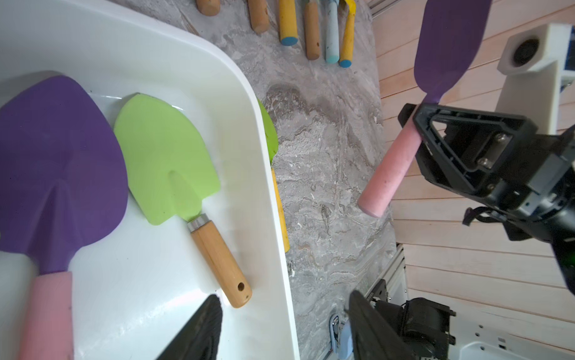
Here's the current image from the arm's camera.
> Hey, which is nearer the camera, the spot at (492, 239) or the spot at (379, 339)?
The spot at (379, 339)
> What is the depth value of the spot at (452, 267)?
Roughly 0.635 metres
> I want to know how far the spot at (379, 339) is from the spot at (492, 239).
Roughly 0.734 metres
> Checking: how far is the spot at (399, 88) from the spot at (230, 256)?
Roughly 0.705 metres
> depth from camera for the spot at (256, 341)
Roughly 0.218 metres
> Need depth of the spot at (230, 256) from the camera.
Roughly 0.195 metres
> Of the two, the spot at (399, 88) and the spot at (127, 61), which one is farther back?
The spot at (399, 88)
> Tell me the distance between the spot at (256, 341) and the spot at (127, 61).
Roughly 0.253 metres
